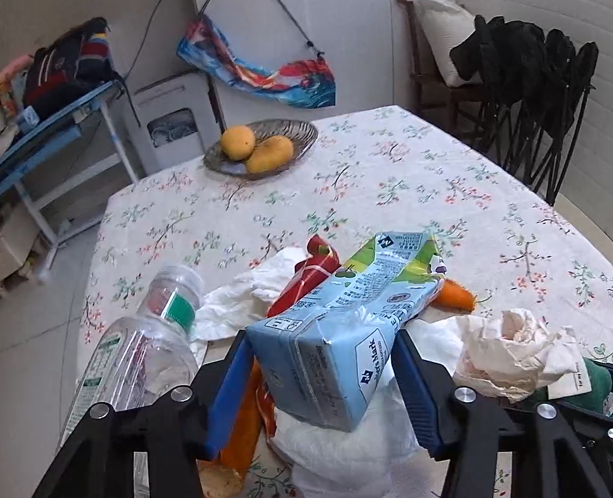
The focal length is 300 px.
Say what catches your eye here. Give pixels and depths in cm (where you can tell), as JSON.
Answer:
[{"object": "clear plastic bottle", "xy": [138, 357]}, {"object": "blue shelf", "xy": [43, 136]}, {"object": "light blue drink carton", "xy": [351, 314], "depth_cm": 11.4}, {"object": "red wrapper", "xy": [308, 274], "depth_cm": 16.0}]

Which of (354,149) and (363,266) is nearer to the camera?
(363,266)

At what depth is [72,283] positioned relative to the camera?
90.9 centimetres

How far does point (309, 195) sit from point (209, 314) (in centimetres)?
16.6

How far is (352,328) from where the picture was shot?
0.342 feet

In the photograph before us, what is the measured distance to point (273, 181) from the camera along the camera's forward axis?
0.33m

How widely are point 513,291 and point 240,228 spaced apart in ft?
0.81

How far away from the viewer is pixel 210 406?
0.235ft

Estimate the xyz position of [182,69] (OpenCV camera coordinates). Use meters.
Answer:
(-0.548, -0.787, 1.044)

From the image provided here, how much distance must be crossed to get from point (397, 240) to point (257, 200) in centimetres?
17.4

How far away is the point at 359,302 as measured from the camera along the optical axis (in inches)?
5.08

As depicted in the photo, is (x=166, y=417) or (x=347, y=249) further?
(x=347, y=249)

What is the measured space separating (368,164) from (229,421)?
30.9 cm

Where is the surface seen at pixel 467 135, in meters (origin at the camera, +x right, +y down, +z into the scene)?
(0.708, -0.511, 1.109)

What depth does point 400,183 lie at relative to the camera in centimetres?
29.8

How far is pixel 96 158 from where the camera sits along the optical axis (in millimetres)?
1089

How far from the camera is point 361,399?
99 millimetres

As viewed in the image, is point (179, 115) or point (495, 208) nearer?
point (495, 208)
